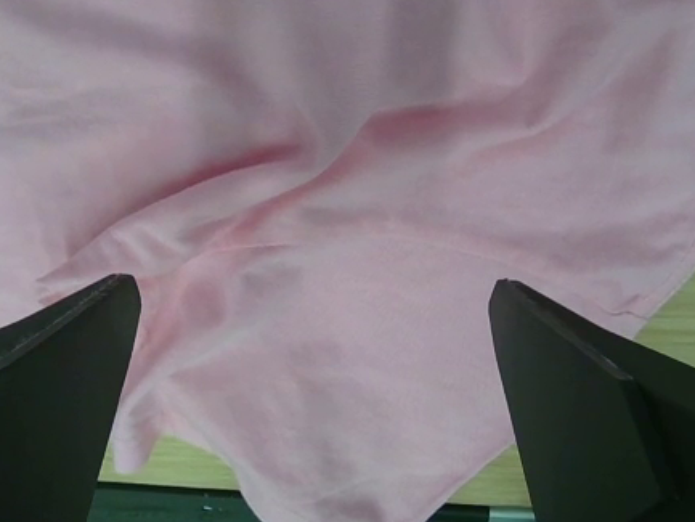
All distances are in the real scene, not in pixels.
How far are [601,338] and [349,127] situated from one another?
13.3cm

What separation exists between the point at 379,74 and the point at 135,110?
8.8cm

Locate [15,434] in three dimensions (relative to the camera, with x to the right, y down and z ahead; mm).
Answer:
(-48, 25, 91)

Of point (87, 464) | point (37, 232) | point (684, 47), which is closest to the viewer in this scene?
point (87, 464)

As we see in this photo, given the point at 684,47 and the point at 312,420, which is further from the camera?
the point at 312,420

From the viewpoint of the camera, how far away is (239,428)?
291 millimetres

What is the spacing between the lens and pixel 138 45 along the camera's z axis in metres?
0.21

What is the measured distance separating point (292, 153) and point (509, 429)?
15.3 cm

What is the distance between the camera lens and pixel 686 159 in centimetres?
21.4

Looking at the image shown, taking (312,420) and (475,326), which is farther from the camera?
(312,420)

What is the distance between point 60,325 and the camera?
4.13 inches

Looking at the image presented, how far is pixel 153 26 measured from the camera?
0.20 m

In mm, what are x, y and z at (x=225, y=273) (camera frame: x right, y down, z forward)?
(-49, 5, 250)

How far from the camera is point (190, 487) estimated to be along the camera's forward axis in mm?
316

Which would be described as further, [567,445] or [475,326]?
[475,326]

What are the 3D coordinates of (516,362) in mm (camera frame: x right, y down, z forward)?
(34, 21, 132)

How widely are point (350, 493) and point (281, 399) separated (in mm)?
60

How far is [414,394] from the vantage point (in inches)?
10.78

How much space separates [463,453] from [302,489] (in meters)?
0.08

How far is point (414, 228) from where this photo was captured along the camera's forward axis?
0.23m

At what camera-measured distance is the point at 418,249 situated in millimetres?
239

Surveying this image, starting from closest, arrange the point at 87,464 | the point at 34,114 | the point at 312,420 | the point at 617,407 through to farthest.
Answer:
1. the point at 617,407
2. the point at 87,464
3. the point at 34,114
4. the point at 312,420

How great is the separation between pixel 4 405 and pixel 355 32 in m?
0.16
